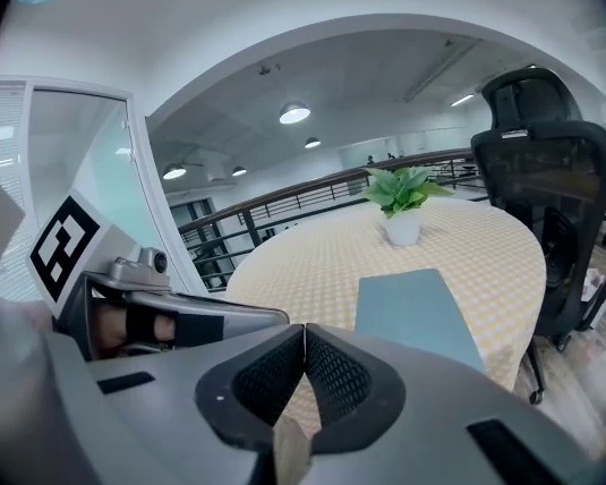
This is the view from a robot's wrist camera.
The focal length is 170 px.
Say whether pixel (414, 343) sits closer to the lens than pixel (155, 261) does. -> No.
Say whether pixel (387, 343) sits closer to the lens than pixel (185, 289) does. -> Yes.
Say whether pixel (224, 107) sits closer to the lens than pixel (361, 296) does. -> No.
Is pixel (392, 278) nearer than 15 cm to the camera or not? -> No.
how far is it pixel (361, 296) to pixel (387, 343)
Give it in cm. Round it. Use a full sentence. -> A straight line from pixel (361, 296) to pixel (387, 343) would be 22 cm long.
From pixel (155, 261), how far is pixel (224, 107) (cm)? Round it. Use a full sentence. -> The straight-line distance between pixel (155, 261) and pixel (224, 107) is 410 cm.
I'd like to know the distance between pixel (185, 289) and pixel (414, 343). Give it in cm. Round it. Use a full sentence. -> From pixel (185, 289) to pixel (414, 343) it is 178 cm.
